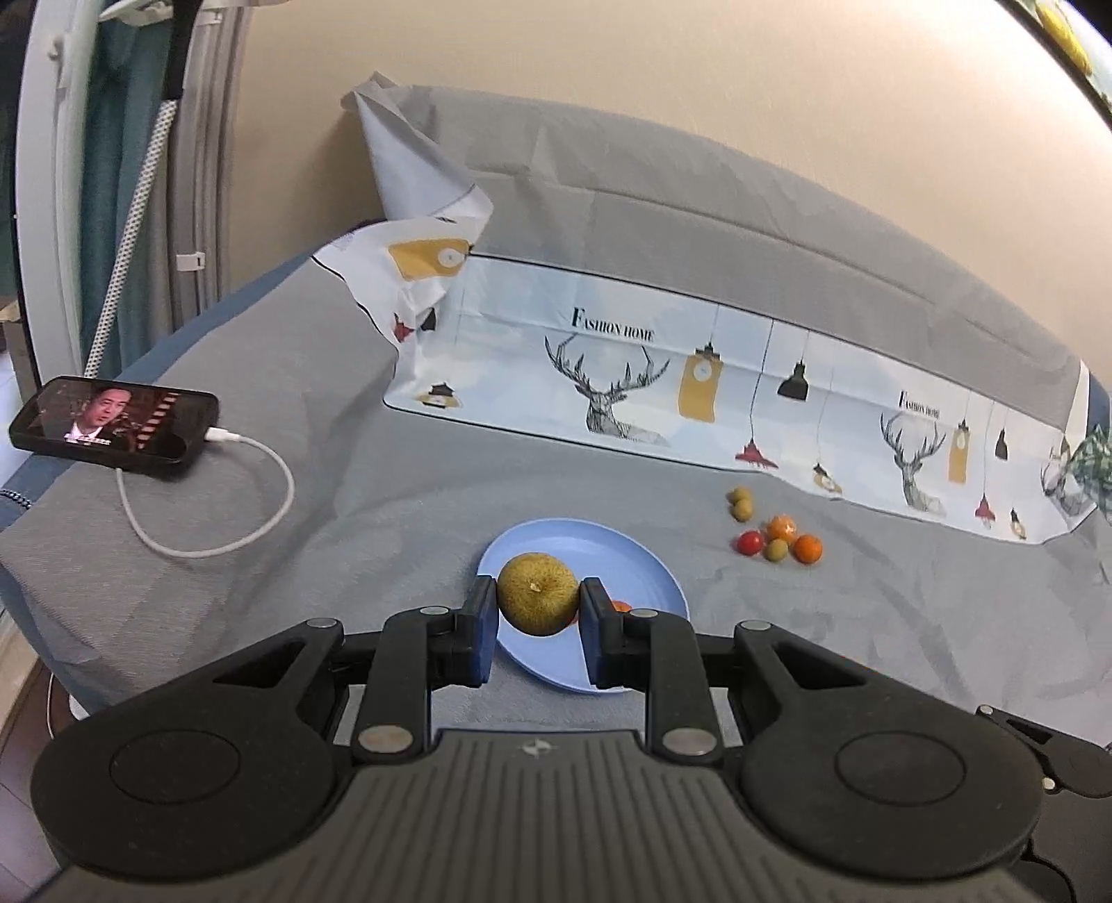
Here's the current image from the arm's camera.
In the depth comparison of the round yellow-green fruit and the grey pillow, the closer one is the round yellow-green fruit.
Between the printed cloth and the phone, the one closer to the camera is the phone.
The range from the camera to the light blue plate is 510mm.
